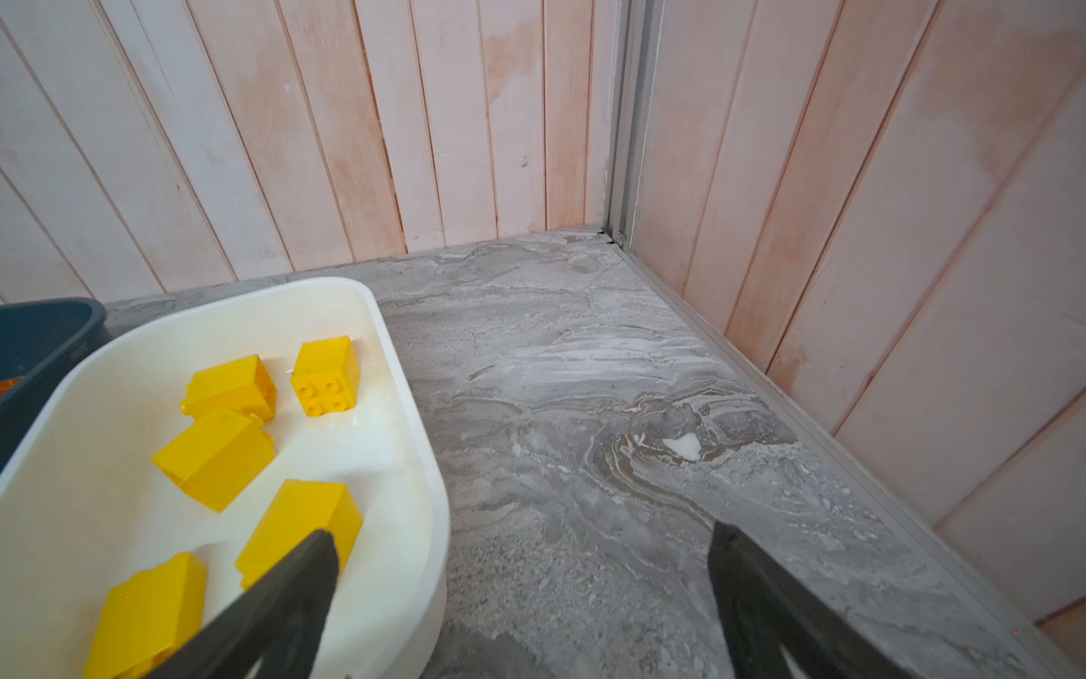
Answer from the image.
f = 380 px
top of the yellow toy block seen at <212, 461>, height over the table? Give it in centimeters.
~3.6 centimetres
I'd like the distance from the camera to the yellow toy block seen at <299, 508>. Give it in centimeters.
~17.5 centimetres
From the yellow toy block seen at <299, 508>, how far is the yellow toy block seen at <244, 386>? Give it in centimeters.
~10.5 centimetres
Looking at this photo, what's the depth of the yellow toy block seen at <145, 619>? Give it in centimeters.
~15.7 centimetres
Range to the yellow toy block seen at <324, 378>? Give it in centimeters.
~24.3 centimetres
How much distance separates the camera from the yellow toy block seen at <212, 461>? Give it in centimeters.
~19.9 centimetres
